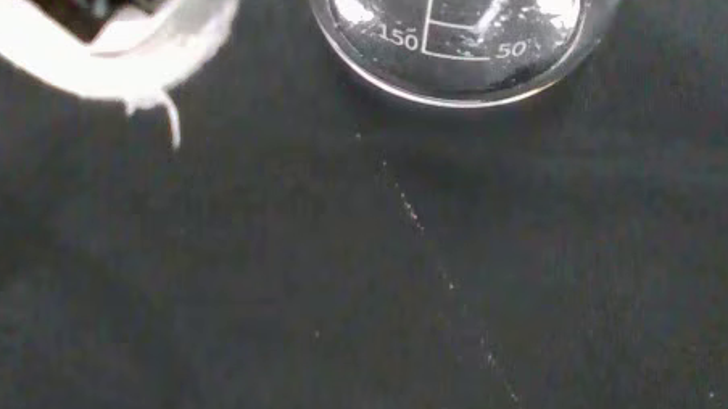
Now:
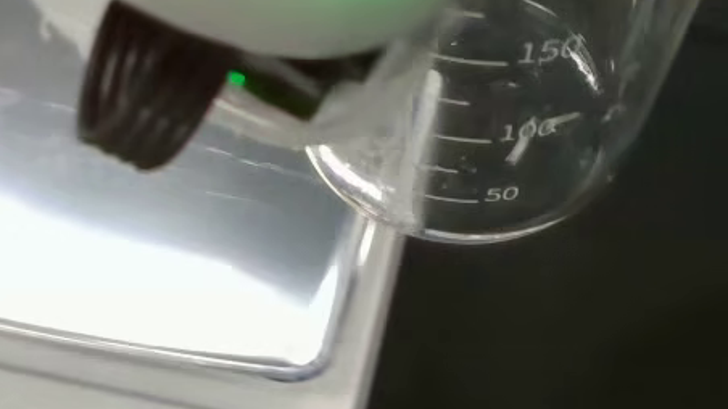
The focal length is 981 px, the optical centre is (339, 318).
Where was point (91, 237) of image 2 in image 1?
out of view
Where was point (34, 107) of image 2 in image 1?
out of view
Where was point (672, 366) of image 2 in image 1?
out of view
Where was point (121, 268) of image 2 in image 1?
out of view
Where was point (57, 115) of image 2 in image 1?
out of view
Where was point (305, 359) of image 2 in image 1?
out of view
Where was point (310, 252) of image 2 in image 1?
out of view
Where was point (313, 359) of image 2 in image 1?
out of view
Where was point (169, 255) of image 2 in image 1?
out of view
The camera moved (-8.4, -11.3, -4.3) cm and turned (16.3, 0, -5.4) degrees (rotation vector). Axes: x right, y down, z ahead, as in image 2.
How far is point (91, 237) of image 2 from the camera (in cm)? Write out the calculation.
Same point in image 1: out of view, so can't triangulate
Depth ~ 25.3 cm
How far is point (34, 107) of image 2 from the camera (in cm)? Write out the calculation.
Same point in image 1: out of view, so can't triangulate
Depth ~ 28.1 cm
